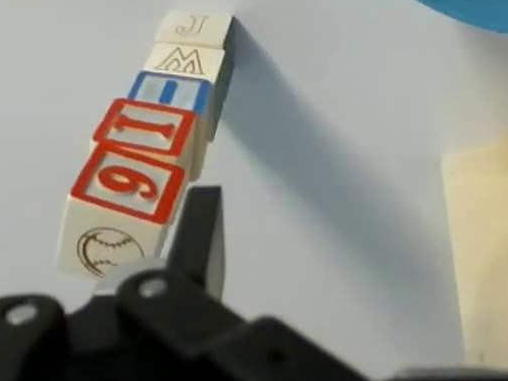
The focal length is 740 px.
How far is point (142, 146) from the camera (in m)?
0.244
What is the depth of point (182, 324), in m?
0.105
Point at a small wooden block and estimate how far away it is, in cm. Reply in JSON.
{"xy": [190, 29], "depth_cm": 32.9}
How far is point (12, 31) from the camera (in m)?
0.359
